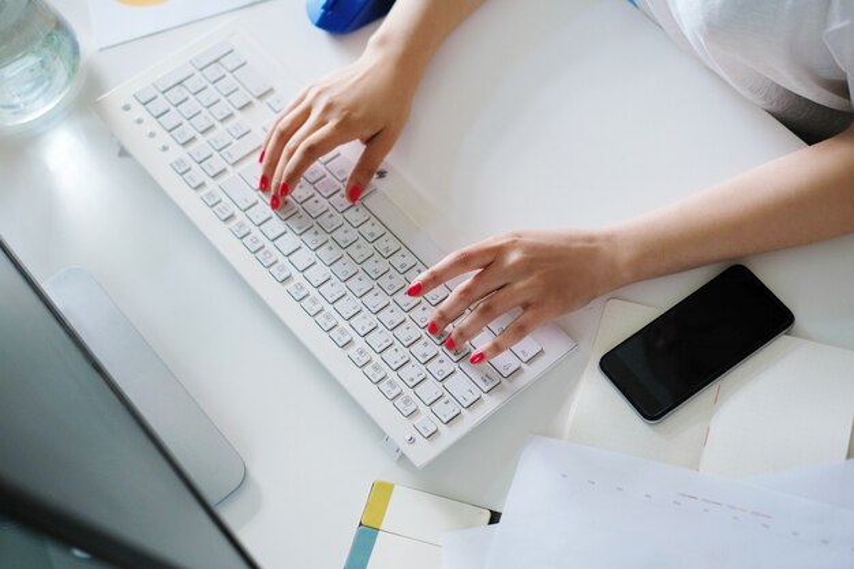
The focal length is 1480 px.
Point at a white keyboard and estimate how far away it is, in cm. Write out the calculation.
Location: (318, 247)
Opposite edges: (146, 71), (482, 419)
Size in the image = sqrt((482 - 146)^2 + (419 - 71)^2) = 484 px
Physical size: about 38.8 cm
Depth = focal length * physical size / size in the image = 1480 * 38.8 / 484 = 118.6 cm
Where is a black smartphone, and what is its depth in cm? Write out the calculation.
Location: (696, 343)
Opposite edges: (620, 390), (771, 292)
Size in the image = sqrt((771 - 620)^2 + (390 - 292)^2) = 180 px
Physical size: about 13.7 cm
Depth = focal length * physical size / size in the image = 1480 * 13.7 / 180 = 112.6 cm
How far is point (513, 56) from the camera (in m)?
1.263
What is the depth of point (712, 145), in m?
1.198
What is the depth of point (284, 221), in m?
1.201
